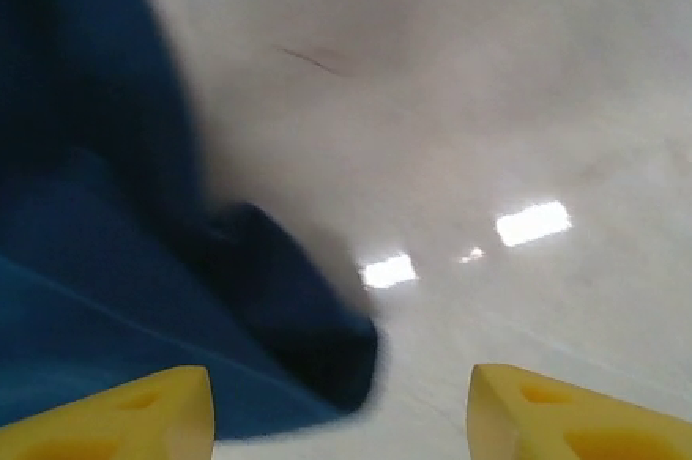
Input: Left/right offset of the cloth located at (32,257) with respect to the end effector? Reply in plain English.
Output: Centering the tool tip on the cloth located at (32,257) calls for a sideways translation of 5.7 cm to the left.
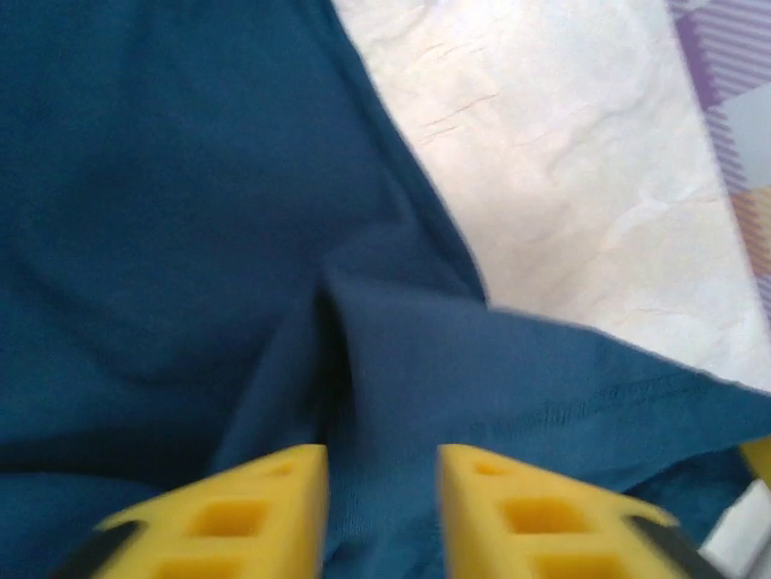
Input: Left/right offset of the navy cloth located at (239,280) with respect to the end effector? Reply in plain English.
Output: Centering the tool tip on the navy cloth located at (239,280) calls for a sideways translation of 5.5 cm to the left.
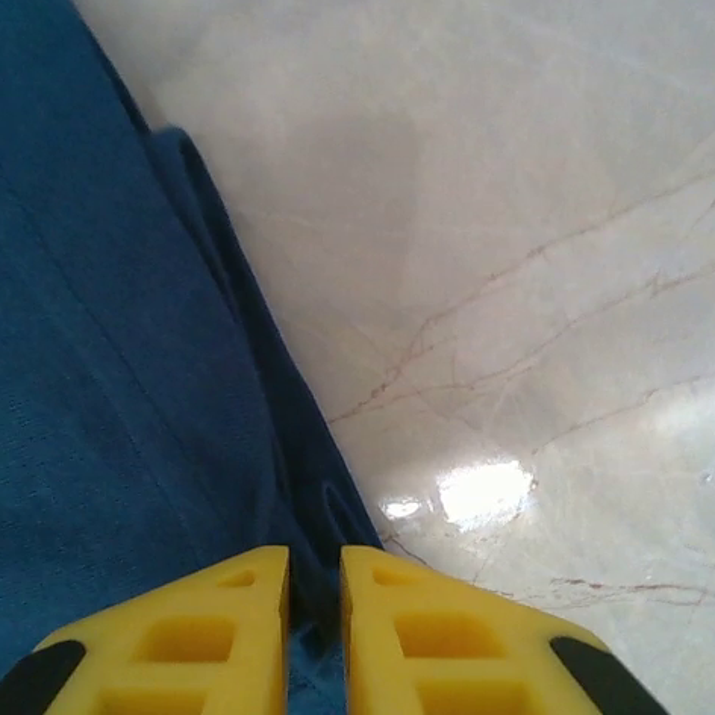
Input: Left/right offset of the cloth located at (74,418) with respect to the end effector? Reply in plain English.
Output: Centering the tool tip on the cloth located at (74,418) calls for a sideways translation of 4.2 cm to the left.
